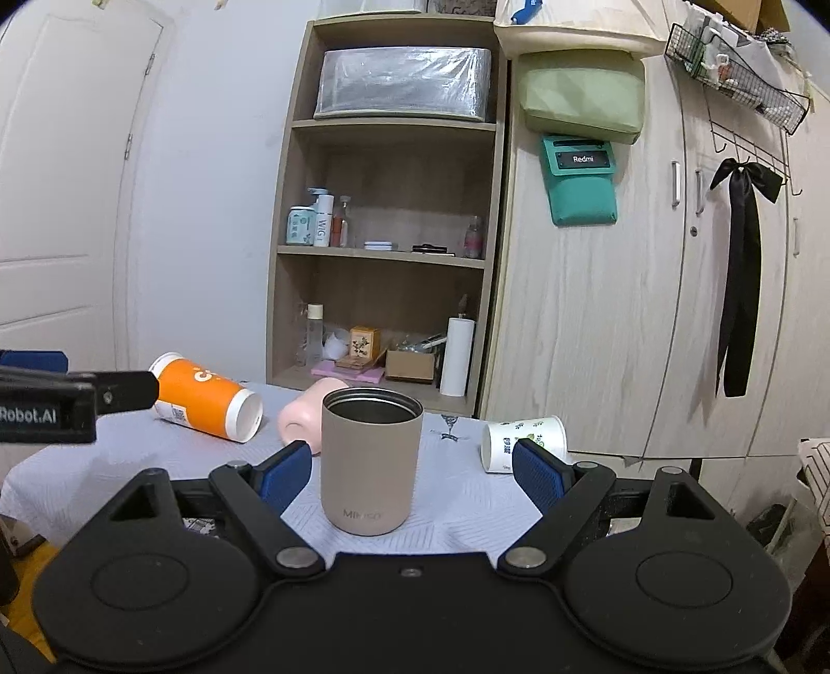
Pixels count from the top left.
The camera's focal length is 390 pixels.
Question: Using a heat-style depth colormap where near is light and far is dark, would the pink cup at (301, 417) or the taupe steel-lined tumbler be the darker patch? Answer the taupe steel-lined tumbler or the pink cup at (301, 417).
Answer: the pink cup

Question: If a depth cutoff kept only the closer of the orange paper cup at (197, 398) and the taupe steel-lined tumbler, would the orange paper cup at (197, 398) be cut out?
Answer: yes

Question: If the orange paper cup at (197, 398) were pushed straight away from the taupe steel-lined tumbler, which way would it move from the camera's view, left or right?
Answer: left

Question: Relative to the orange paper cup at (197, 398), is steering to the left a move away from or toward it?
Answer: toward

